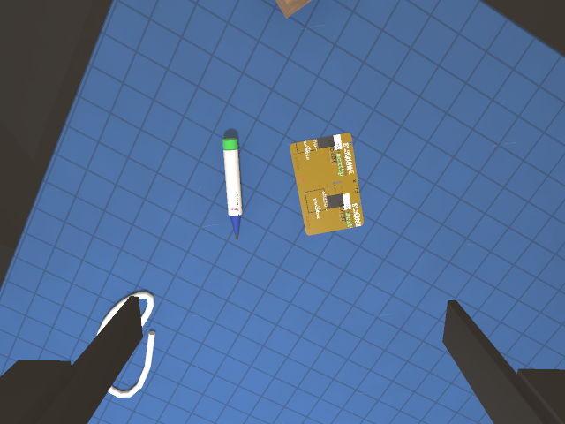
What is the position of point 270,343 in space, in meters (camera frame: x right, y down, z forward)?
(-0.012, 0.133, 0.392)

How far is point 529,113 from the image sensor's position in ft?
1.081

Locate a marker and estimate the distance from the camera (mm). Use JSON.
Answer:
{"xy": [232, 182], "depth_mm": 333}

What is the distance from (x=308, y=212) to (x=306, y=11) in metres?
0.166

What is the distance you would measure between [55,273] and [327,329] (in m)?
0.270

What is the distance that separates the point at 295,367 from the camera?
40.0 cm

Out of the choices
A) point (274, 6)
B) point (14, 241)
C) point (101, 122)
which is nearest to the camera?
point (274, 6)

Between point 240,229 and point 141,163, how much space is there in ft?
0.344

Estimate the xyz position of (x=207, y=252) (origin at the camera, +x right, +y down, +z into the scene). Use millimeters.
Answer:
(-70, 38, 364)

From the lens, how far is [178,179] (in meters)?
0.345

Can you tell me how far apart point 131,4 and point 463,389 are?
479 mm

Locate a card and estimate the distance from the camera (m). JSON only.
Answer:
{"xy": [327, 184], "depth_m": 0.345}

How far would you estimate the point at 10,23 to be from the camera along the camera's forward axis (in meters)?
0.932

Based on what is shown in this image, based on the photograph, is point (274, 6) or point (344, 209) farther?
point (344, 209)

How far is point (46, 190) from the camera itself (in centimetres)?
34.7

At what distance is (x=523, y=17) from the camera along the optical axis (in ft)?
3.055

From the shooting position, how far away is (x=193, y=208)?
352mm

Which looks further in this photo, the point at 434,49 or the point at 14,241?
the point at 14,241

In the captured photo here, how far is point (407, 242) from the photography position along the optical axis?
1.188 feet
